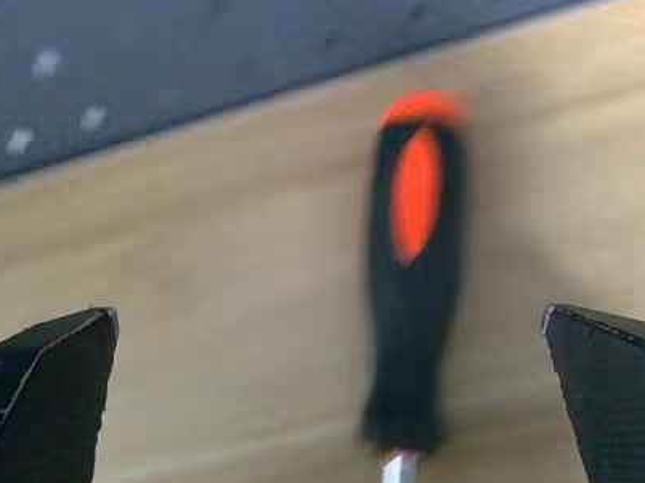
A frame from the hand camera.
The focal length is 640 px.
Prompt: Could you estimate how far point (74, 366) is from the camera? Use centimetres.
Response: 8.1

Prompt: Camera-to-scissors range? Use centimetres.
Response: not in the image

Prompt: Would you say the screwdriver sits under 30 cm away from the camera? (Y/N)
Response: Y

Prompt: What distance separates point (122, 69) from the camera? Use centimetres.
Response: 16.5

